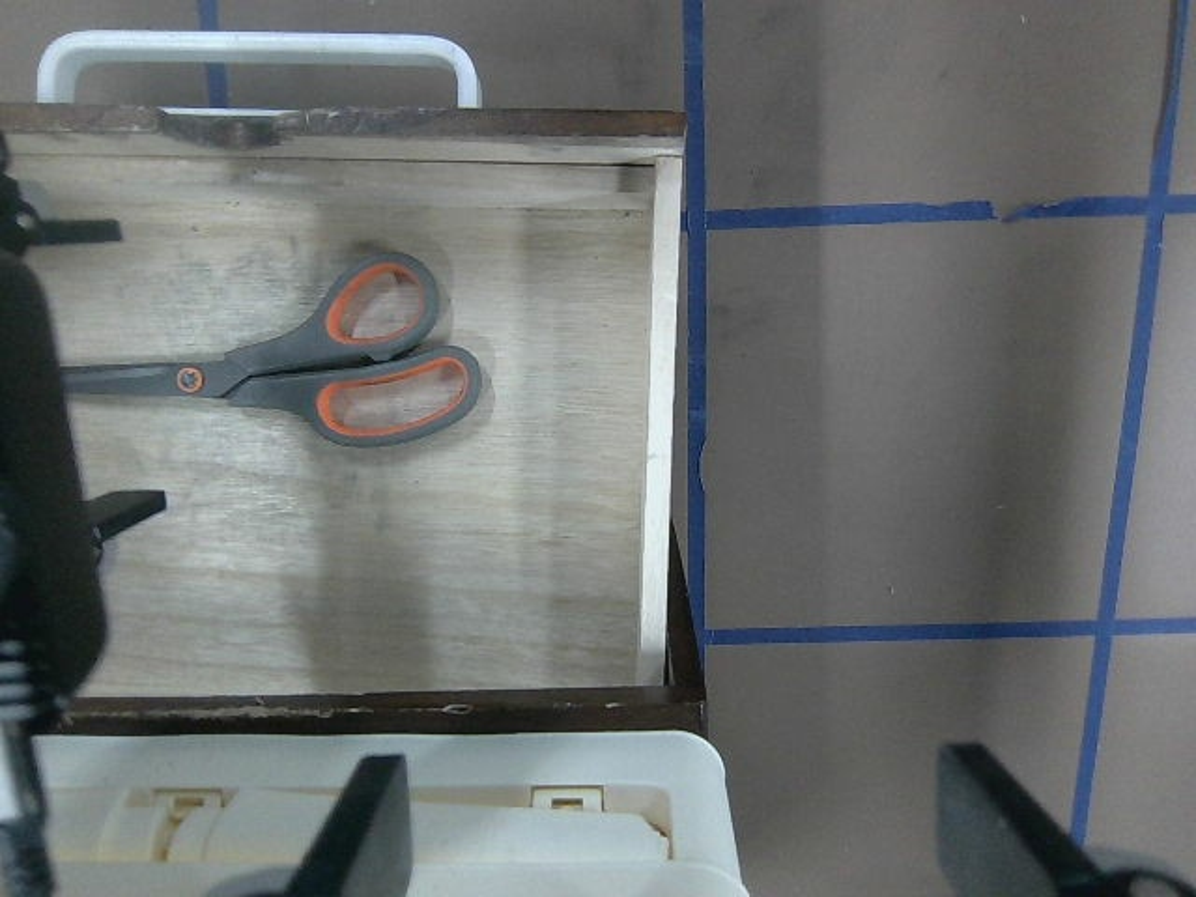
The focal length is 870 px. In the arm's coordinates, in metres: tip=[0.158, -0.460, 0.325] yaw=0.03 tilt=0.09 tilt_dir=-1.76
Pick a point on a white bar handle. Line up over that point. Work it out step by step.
White bar handle: pixel (77, 51)
Where the gripper would land: (645, 516)
Error right in the image ~ -0.208 m
Error up in the image ~ 0.177 m
Image right, in the arm's axes = (cos(yaw), sin(yaw)) = (cos(0.03), sin(0.03)) = (1.000, 0.030)
Image up, in the arm's axes = (-sin(yaw), cos(yaw)) = (-0.030, 1.000)
Move = error right * image right + error up * image up = -0.208 * (1.000, 0.030) + 0.177 * (-0.030, 1.000) = (-0.213, 0.171) m
New position = tip + move = (0.158, -0.460) + (-0.213, 0.171) = (-0.055, -0.289) m
Distance to move = sqrt((-0.213)**2 + 0.171**2) = 0.273 m
Lined up already (within 0.02 m)? 0.273 >= 0.02, so no
